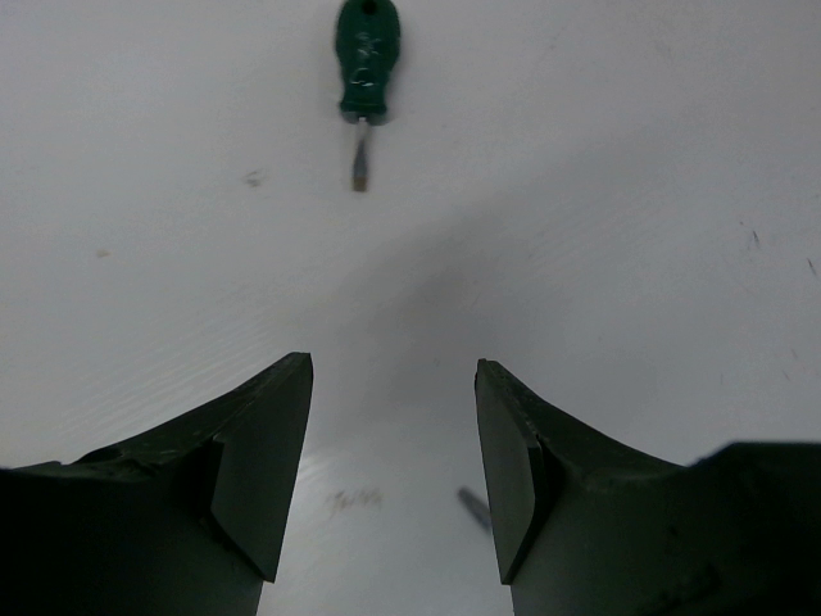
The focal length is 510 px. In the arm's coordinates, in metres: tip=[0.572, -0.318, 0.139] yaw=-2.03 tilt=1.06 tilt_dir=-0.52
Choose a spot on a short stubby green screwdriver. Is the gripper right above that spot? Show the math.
Short stubby green screwdriver: at (368, 22)
Where the gripper would land: (375, 382)
Error right in the image ≈ -0.009 m
Error up in the image ≈ 0.165 m
Image right, in the arm's axes = (cos(yaw), sin(yaw)) = (cos(-2.03), sin(-2.03)) = (-0.443, -0.896)
Image up, in the arm's axes = (-sin(yaw), cos(yaw)) = (0.896, -0.443)
Move = error right * image right + error up * image up = -0.009 * (-0.443, -0.896) + 0.165 * (0.896, -0.443) = (0.152, -0.065) m
New position = tip + move = (0.572, -0.318) + (0.152, -0.065) = (0.724, -0.383) m
Distance to move = sqrt(0.152^2 + (-0.065)^2) = 0.165 m
Lined up (within 0.02 m)? 0.165 >= 0.02, so no
